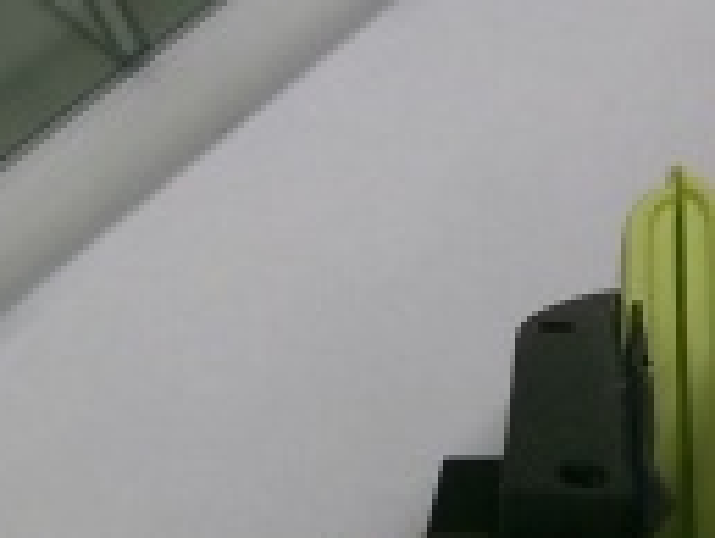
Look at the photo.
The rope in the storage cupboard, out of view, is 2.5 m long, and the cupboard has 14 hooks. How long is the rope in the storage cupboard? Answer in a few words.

2.5 m long

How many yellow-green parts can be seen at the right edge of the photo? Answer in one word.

One

Tell me the distance from the viewpoint to the spot at pixel (440, 30). Measure in inches. Digits only.

7.1

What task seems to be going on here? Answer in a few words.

No clear task visible

Compare the spot at pixel (274, 130) with the spot at pixel (662, 230): which one is closer to the camera?

spot at pixel (662, 230)

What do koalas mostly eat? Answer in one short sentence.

Koalas mostly eat eucalyptus leaves.

Taking depth into account, what's the distance between the spot at pixel (440, 30) and the spot at pixel (590, 196) (inches)? Digits only.

1.5

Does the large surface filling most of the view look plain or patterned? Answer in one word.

Plain

Which one is deeper in the image, the spot at pixel (701, 507) or the spot at pixel (590, 196)?

spot at pixel (590, 196)

